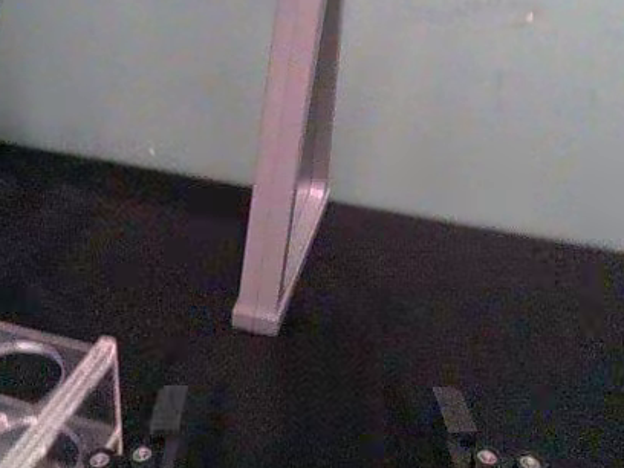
Looking through the camera, the surface at (112, 465) is about 13.5 centimeters away.
Between the surface at (11, 95) and the surface at (465, 2), the one lying at greater depth is the surface at (11, 95).
The distance between the camera and the surface at (581, 118) comes out to 42.1 centimeters.
As for the surface at (418, 22) and the surface at (196, 321), the farther away is the surface at (418, 22).
